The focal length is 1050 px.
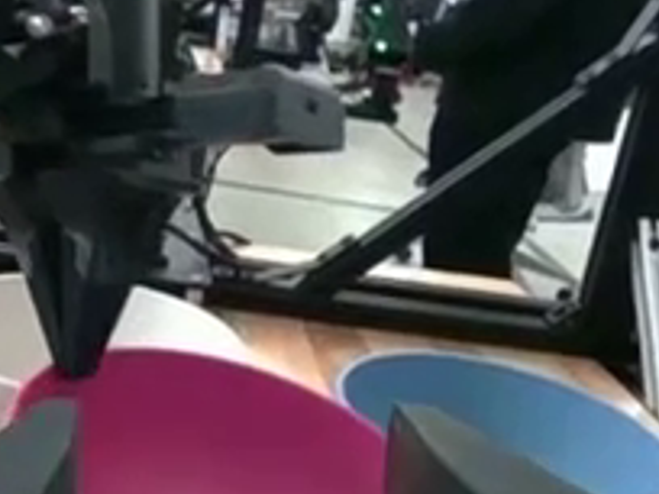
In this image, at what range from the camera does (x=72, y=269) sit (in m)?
0.335

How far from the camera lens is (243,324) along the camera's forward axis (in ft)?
2.465

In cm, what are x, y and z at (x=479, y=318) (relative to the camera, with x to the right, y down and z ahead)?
(11.1, 5.5, 83.2)

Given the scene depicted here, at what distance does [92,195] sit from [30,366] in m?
0.306

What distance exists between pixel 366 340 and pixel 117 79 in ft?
1.629

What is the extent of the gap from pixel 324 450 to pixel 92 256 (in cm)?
11.7

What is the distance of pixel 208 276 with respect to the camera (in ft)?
2.512

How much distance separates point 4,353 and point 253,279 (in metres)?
0.227

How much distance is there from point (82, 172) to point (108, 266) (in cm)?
3.3

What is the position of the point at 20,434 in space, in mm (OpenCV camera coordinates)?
(-29, 17, 93)

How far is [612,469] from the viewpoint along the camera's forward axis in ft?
1.692

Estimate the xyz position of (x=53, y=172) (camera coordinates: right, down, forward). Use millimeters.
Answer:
(-88, -24, 323)

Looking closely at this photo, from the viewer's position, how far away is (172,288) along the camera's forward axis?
2.473ft

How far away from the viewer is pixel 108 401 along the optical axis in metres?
0.366

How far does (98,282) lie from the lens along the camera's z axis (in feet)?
1.102

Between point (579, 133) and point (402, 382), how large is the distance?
0.316 metres

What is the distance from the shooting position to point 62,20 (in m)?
0.301

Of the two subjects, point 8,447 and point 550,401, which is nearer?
point 8,447

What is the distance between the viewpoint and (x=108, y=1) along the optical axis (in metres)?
0.299
